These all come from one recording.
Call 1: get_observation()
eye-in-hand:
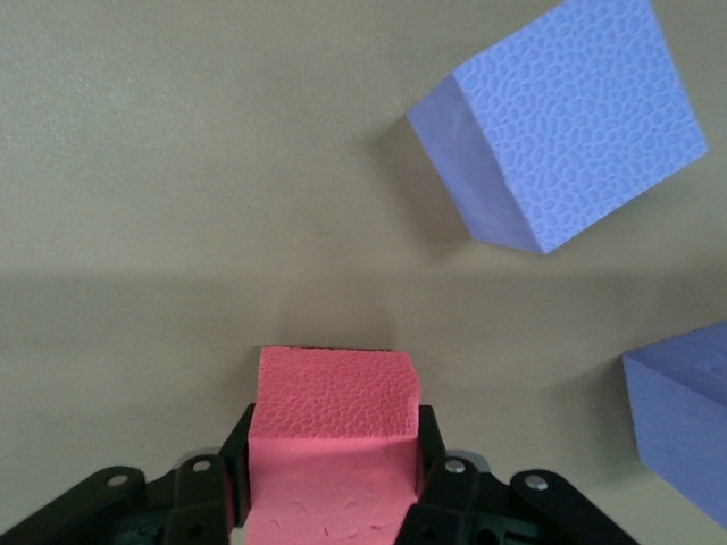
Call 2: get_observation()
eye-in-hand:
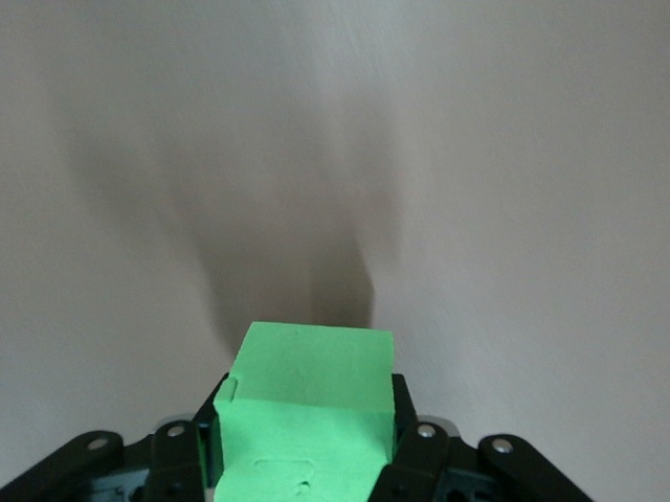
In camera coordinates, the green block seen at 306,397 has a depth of 13.0 centimeters.
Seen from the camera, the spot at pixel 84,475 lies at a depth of 9.5 centimeters.
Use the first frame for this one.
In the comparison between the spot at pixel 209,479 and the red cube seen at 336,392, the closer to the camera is the spot at pixel 209,479.
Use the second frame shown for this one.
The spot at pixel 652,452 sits 22.0 centimeters from the camera.
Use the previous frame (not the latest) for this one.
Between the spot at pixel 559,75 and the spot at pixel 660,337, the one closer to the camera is the spot at pixel 559,75.
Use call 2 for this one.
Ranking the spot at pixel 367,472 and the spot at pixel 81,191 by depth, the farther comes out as the spot at pixel 81,191.
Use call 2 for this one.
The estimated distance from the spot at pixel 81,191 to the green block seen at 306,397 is 14.2 centimeters.
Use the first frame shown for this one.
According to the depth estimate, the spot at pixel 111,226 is 16.9 centimeters from the camera.
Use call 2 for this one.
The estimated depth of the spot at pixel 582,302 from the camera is 19.7 centimeters.
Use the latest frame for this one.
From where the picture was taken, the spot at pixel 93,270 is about 19.6 centimeters away.
